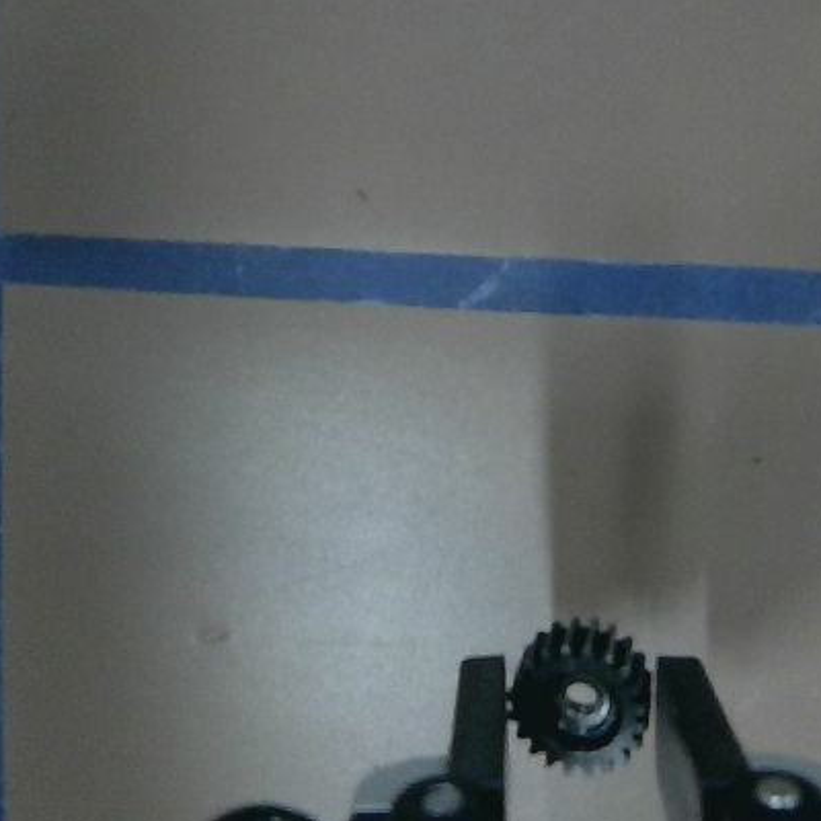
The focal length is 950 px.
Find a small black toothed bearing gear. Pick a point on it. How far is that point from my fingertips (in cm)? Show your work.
Where the fingertips would meet: at (579, 717), depth ≈ 16.0 cm
Small black toothed bearing gear: at (579, 692), depth ≈ 16.2 cm
Ahead = object depth - fingertip depth = 16.2 - 16.0 = 0.2 cm
Right of the fingertips ≈ 0.0 cm
Down from the fingertips ≈ -0.4 cm
Total distance = √(ahead² + right² + down²) = √(0.2² + 0.0² + (-0.4)²) = 0.4 cm
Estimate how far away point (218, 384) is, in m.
0.19
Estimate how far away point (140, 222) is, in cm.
18.5
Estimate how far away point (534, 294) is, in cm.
17.6
